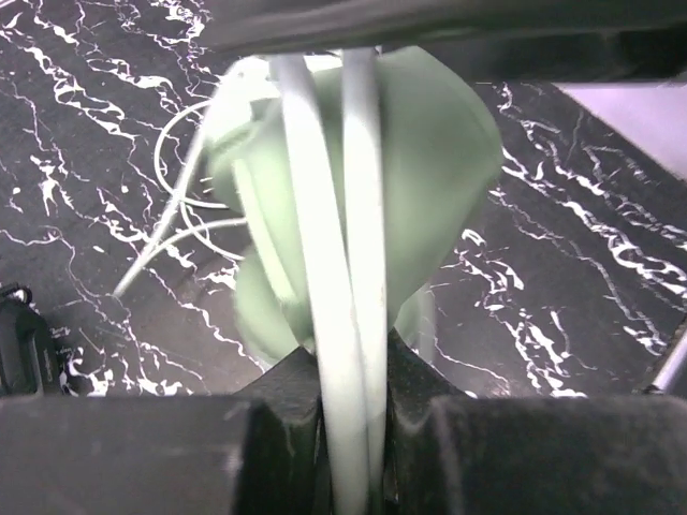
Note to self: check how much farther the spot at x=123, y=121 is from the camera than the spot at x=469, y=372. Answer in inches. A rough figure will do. 3 inches
